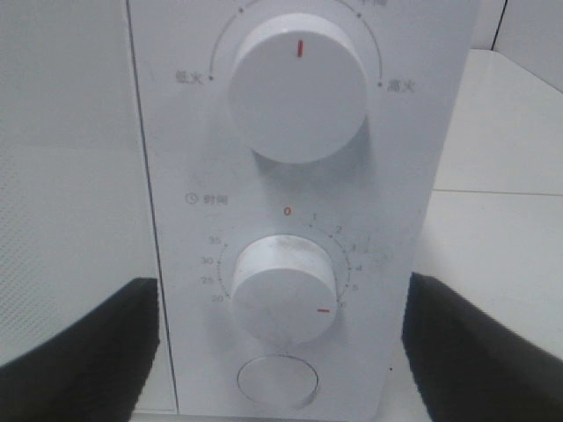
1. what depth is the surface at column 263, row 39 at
10.8 cm.
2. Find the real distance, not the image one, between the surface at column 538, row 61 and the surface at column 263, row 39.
84.0 cm.
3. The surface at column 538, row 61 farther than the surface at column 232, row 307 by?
63.1 cm.
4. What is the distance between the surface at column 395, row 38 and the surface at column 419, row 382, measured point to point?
9.1 cm.
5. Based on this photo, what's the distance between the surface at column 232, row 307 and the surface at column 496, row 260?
28.0 cm.
